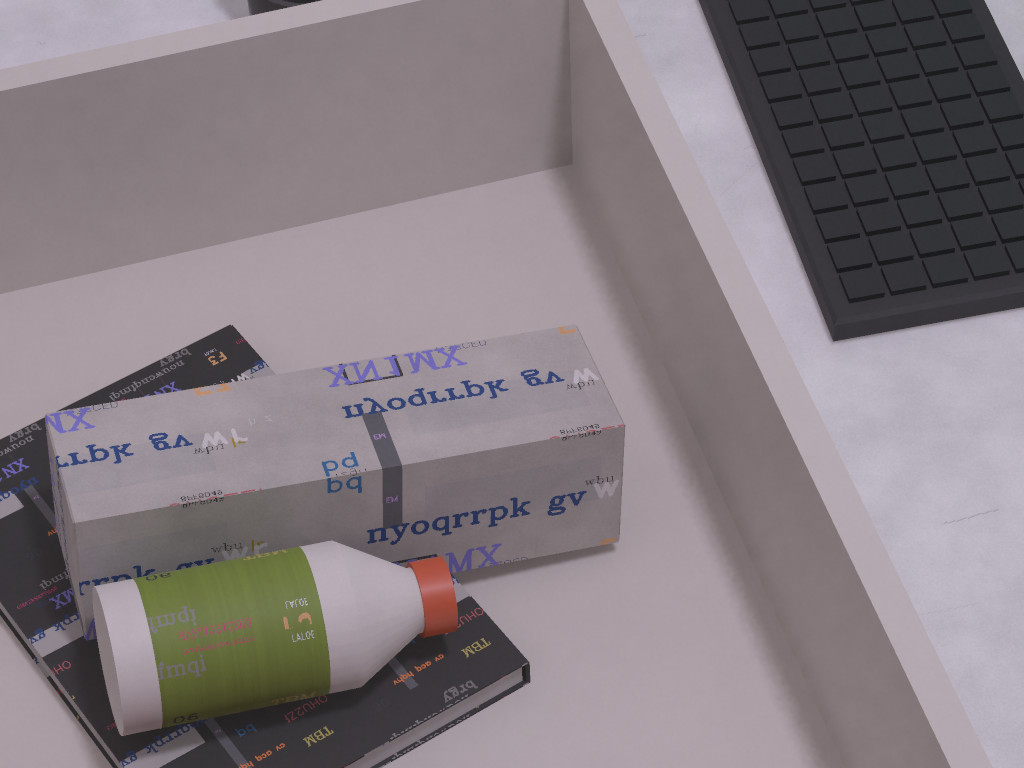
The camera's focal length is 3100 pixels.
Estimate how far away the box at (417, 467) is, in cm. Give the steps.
Actual span ≈ 22.9 cm
Edges: (57, 528), (624, 432)
Span in the image = √((624 - 57)² + (528 - 432)²) = 575 px
Depth = focal length · actual span / span in the image = 3100 · 22.9 / 575 = 123.5 cm
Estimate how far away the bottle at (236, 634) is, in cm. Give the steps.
Actual span ≈ 13.8 cm
Edges: (101, 662), (454, 591)
Span in the image = √((454 - 101)² + (662 - 591)²) = 360 px
Depth = focal length · actual span / span in the image = 3100 · 13.8 / 360 = 118.8 cm
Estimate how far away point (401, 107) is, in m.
1.38
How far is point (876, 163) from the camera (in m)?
1.42
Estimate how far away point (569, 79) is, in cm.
139.9
